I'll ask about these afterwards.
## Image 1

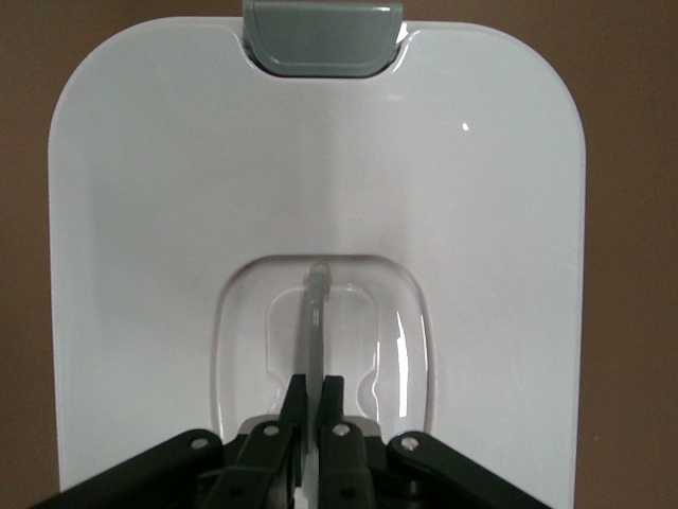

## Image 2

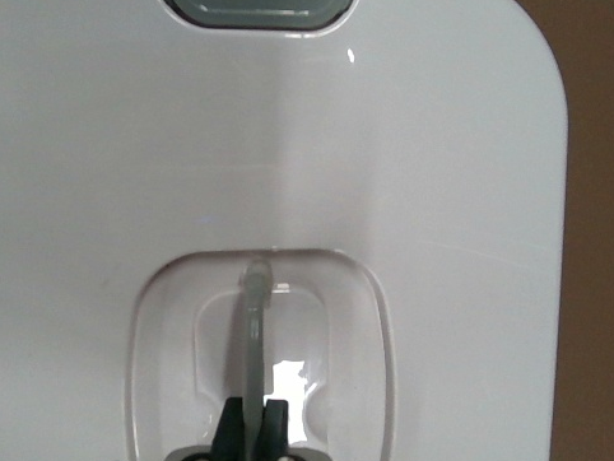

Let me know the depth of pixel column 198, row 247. 187 mm
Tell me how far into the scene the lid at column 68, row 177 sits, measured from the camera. 179 mm
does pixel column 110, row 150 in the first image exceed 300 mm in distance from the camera no
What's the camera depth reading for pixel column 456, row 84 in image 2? 190 mm
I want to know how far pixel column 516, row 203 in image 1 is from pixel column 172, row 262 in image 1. 152 mm
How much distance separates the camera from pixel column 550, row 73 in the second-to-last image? 179 mm
